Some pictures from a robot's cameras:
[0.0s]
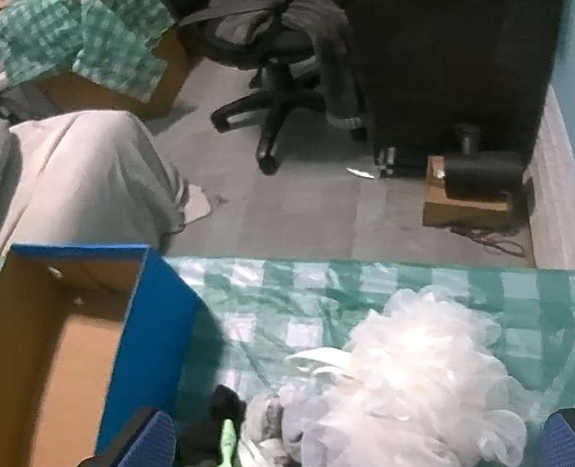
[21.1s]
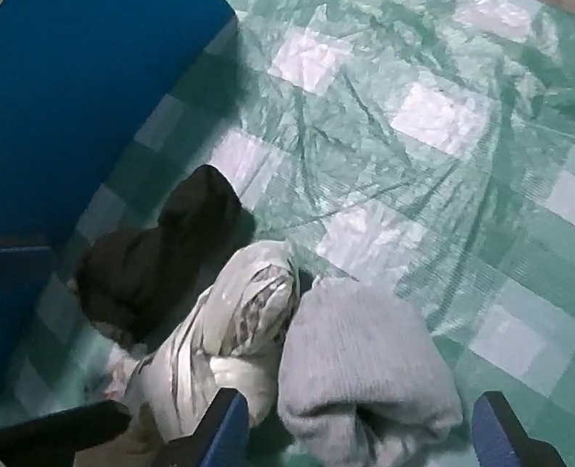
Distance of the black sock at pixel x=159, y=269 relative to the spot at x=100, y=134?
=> 9.0 cm
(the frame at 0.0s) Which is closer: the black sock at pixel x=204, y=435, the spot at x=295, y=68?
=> the black sock at pixel x=204, y=435
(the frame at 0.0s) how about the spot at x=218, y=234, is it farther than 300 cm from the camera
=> no
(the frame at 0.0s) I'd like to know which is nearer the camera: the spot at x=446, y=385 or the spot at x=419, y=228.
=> the spot at x=446, y=385
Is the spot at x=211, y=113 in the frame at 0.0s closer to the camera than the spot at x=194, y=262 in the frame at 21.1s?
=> no
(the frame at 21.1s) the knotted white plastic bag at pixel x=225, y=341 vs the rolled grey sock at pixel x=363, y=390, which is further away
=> the knotted white plastic bag
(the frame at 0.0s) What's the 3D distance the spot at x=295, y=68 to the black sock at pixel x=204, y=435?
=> 144.1 cm
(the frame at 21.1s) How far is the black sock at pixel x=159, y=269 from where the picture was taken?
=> 16.4 cm
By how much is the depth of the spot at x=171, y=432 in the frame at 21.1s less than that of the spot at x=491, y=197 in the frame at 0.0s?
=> 95.2 cm
